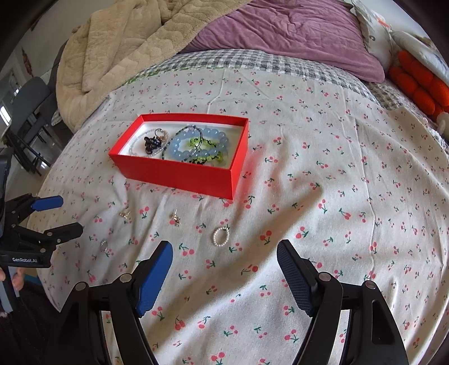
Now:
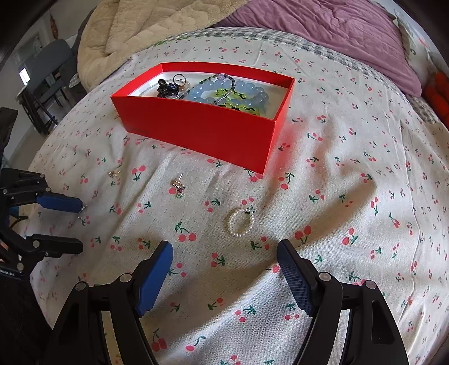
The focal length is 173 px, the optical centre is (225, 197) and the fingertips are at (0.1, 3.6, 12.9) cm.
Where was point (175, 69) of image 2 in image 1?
[153, 119]
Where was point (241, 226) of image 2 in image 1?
[222, 238]
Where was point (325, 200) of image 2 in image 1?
[279, 210]
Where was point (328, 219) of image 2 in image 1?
[283, 223]
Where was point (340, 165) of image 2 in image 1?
[292, 180]
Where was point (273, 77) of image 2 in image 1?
[232, 120]
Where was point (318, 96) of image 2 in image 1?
[274, 118]
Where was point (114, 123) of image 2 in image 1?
[113, 171]
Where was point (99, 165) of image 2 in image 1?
[110, 208]
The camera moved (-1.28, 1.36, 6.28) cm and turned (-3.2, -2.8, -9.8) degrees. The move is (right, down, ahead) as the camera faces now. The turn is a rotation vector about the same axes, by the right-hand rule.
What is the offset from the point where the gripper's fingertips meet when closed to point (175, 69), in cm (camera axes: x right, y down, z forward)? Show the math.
In image 1: (153, 119)
Lens distortion: too large to triangulate
Depth by eye ≈ 17.4 cm
Right of the camera ≈ -6.5 cm
Down from the camera ≈ -16.8 cm
From the fingertips = (right, down, depth) − fingertips = (-6.5, -16.8, 17.4) − (0.1, 3.6, 12.9) = (-6.6, -20.4, 4.5) cm
Between the fingers? no
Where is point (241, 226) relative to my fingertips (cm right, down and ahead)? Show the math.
In image 1: (222, 238)
Lens distortion: small
Without the rotation = (222, 238) rotated by (3.2, 2.8, 9.8) degrees = (224, 228)
Disparity in x = 224 − 241 = -17 px
Pixels from centre = 224 − 225 = -1 px
Depth = (focal length × move right − pixels from centre × move ahead) / disparity = (173 × (-1.28) − (-1) × 6.28) / (-17) = (-221.44 − (-6.28)) / (-17) = -215.16 / (-17) = 12.7 cm
Right of the camera = (x − centre x) × depth / focal length = (241 − 225) × 12.7 / 173 = 1.2 cm
Down from the camera = (y − centre y) × depth / focal length = (226 − 197) × 12.7 / 173 = 2.1 cm
From the fingertips = (right, down, depth) − fingertips = (1.2, 2.1, 12.7) − (0.1, 3.6, 12.9) = (1.1, -1.5, -0.2) cm
Between the fingers? maybe
